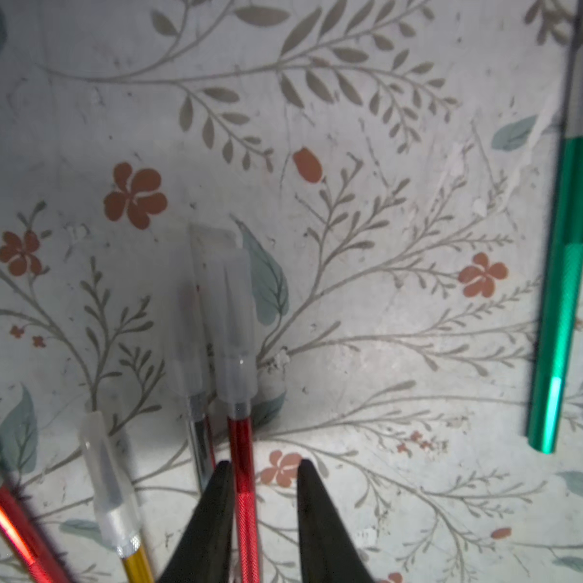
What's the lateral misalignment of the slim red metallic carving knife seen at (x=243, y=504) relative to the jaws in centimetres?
left: 0.6 cm

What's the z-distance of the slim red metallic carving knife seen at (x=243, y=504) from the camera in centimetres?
approximately 10.8 cm

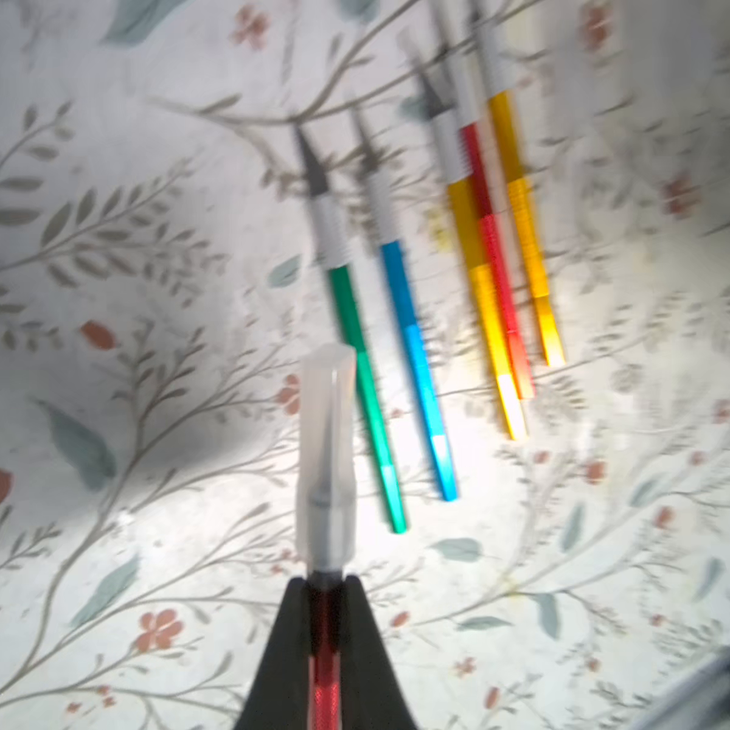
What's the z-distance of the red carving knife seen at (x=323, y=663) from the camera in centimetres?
approximately 7.9 cm

